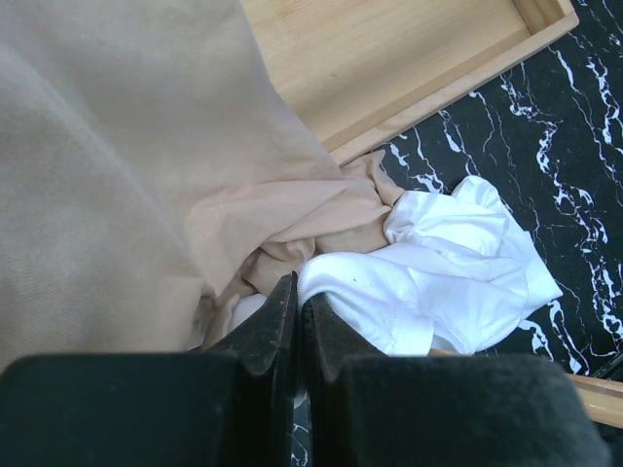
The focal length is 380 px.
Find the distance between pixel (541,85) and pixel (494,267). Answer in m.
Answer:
roughly 0.261 m
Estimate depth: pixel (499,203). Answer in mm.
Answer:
roughly 442 mm
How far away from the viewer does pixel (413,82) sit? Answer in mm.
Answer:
roughly 441 mm
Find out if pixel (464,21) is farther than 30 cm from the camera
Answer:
yes
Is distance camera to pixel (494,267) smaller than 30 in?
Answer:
yes
